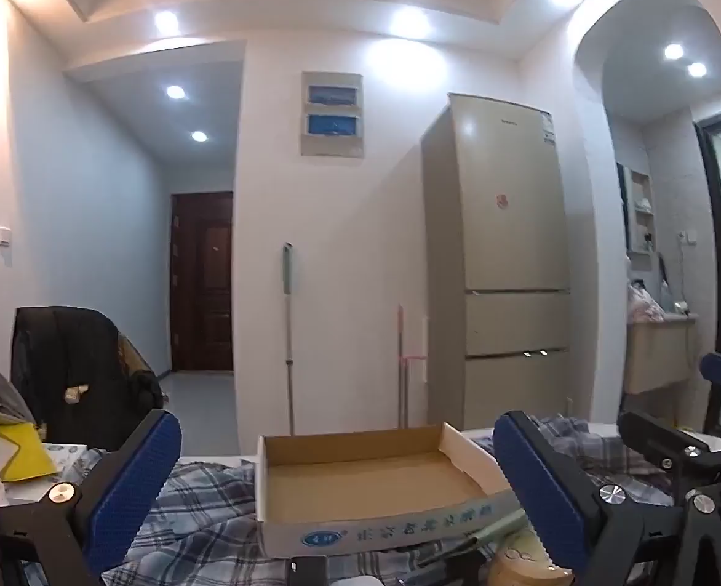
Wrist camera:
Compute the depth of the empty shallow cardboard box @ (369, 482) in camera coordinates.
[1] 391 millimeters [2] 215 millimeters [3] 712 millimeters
[1] 391 millimeters
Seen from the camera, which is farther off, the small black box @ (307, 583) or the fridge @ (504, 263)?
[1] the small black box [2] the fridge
[2] the fridge
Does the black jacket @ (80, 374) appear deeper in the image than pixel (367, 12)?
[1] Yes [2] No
[2] No
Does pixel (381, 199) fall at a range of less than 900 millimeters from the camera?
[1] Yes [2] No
[2] No
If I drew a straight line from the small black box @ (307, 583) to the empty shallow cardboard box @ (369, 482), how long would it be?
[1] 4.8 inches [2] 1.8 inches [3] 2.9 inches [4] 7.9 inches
[4] 7.9 inches
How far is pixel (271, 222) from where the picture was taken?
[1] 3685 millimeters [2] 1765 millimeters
[2] 1765 millimeters
